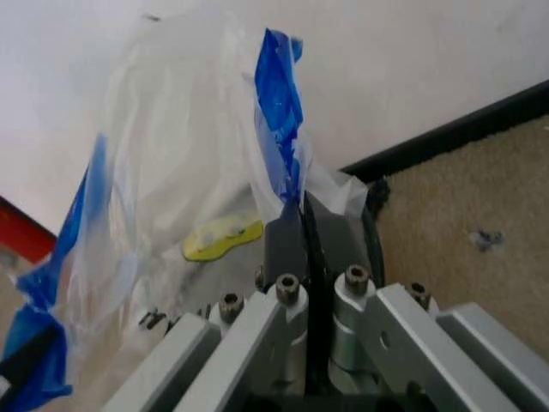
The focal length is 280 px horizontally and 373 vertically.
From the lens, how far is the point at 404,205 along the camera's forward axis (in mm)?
521

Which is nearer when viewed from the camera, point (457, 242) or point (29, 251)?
point (457, 242)

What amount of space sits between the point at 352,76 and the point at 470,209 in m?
0.26

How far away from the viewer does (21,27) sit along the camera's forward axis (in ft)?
1.51

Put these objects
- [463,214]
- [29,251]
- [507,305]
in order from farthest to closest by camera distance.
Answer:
[29,251]
[463,214]
[507,305]

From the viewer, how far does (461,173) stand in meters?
0.49

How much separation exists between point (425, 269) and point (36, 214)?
3.197 ft

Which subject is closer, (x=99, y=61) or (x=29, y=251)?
(x=99, y=61)

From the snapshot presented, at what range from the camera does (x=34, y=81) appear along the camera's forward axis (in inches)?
20.43

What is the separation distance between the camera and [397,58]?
1.415 feet

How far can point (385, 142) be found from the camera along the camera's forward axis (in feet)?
1.73

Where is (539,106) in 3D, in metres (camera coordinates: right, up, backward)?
(0.443, 0.123, -0.451)

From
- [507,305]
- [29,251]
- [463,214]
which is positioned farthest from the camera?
[29,251]

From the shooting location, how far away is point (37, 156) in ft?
2.09

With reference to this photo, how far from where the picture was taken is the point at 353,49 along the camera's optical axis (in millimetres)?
429

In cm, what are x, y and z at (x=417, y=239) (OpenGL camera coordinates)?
(25.7, -4.4, -48.1)

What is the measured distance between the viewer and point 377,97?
47.4 centimetres

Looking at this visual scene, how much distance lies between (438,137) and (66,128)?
2.422 feet

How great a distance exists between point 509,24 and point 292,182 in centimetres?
45.4

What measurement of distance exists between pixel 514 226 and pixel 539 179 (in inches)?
2.82

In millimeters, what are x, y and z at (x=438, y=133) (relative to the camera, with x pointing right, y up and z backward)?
(305, 98, -498)

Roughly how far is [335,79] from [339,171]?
15.8 cm

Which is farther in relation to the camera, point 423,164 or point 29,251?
point 29,251
